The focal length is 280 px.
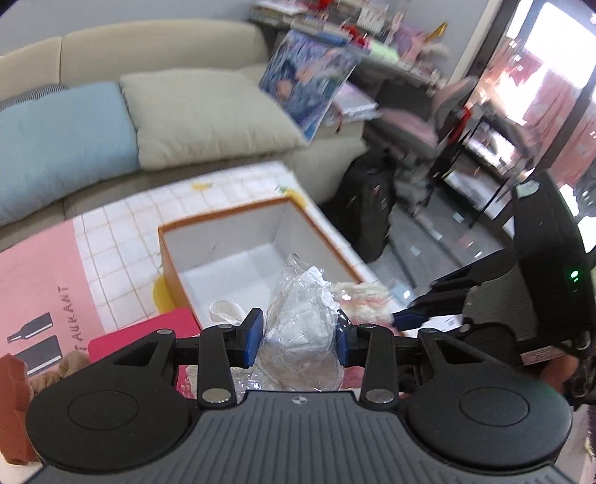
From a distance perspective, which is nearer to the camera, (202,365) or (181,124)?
(202,365)

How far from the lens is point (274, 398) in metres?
0.06

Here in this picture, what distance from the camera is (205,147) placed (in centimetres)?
54.2

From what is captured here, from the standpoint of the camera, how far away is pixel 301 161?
83.5 centimetres

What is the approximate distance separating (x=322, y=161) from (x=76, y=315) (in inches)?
31.95

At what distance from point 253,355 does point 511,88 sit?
2618 millimetres

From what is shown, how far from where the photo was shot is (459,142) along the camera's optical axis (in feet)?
4.31

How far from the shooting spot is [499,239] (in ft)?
5.69

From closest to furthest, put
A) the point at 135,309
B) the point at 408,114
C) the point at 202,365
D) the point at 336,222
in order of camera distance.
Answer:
1. the point at 202,365
2. the point at 135,309
3. the point at 336,222
4. the point at 408,114

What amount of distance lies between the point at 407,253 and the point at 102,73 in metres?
1.57

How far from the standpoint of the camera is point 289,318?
0.13 m

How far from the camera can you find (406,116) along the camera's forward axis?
4.774ft

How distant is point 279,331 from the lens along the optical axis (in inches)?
4.96

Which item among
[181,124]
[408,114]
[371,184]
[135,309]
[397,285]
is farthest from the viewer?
[408,114]

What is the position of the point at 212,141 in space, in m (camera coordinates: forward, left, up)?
(0.547, 0.187, 0.234)

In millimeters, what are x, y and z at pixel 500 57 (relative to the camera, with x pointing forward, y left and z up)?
(1335, -1573, 1506)

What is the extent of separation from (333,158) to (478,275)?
2.647 feet

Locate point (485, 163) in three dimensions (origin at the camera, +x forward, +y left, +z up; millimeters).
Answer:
(1420, -1183, 550)

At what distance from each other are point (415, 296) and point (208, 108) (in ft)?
3.44

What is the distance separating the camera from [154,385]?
0.06 m

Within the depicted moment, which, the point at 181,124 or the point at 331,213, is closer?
the point at 181,124

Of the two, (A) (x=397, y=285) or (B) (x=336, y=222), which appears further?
(A) (x=397, y=285)

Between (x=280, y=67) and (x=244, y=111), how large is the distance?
0.33 m
